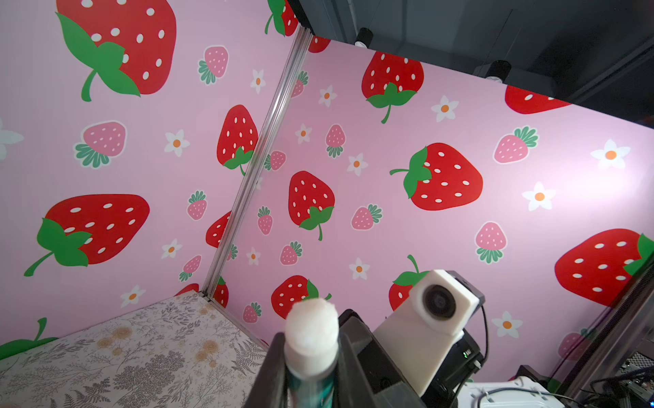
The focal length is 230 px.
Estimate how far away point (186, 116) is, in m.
0.552
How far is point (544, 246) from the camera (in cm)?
52.2
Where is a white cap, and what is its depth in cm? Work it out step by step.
Position in the image: (316, 360)
Endpoints: (285, 338), (337, 339)
Apparent size = √((337 − 285)² + (339 − 338)²) = 52 px
Real size ≈ 1.6 cm
Depth = focal length × real size ÷ apparent size = 230 × 1.6 ÷ 52 = 7.1 cm
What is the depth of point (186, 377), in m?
0.553
